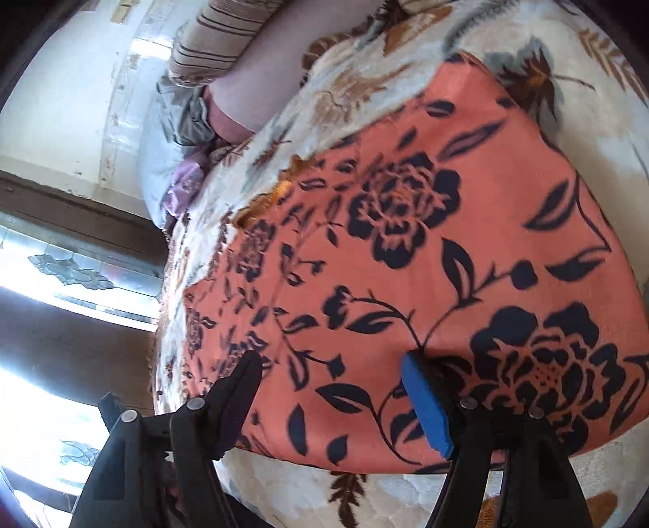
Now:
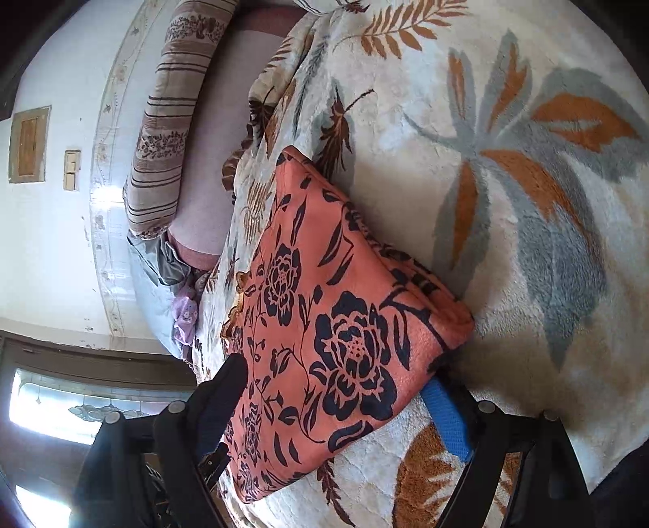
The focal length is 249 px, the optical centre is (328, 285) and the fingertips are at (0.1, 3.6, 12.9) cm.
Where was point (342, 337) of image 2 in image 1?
[538, 354]
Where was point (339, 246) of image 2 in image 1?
[568, 218]
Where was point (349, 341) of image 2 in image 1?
[543, 363]
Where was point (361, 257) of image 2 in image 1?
[618, 274]
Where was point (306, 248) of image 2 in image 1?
[485, 181]
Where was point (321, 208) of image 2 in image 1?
[533, 147]
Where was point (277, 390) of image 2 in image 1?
[335, 352]
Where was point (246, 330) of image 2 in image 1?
[284, 233]
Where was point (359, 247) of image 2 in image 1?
[619, 260]
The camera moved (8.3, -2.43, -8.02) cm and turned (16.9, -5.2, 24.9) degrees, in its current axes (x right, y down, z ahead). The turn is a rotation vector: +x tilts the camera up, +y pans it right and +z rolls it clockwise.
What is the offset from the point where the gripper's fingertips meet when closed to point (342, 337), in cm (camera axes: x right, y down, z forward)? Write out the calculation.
Match in image 1: (538, 354)
Lens distortion: too large to triangulate
Depth by eye ≈ 13.3 cm
Right of the camera = (x - centre x) · depth / focal length = (342 - 328) · 13.3 / 249 = 0.7 cm
Down from the camera = (y - centre y) · depth / focal length = (337 - 285) · 13.3 / 249 = 2.8 cm
Offset = (right, down, depth) - fingertips = (0.7, 2.8, 13.3) - (0.1, 3.6, 12.9) = (0.6, -0.8, 0.4) cm
Between the fingers? maybe
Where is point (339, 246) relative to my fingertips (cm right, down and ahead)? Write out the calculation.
Match in image 1: (568, 218)
Lens distortion: too large to triangulate
Depth by eye ≈ 14.0 cm
Right of the camera = (x - centre x) · depth / focal length = (339 - 328) · 14.0 / 249 = 0.6 cm
Down from the camera = (y - centre y) · depth / focal length = (246 - 285) · 14.0 / 249 = -2.2 cm
Offset = (right, down, depth) - fingertips = (0.6, -2.2, 14.0) - (0.1, 3.6, 12.9) = (0.5, -5.8, 1.1) cm
Between the fingers? no
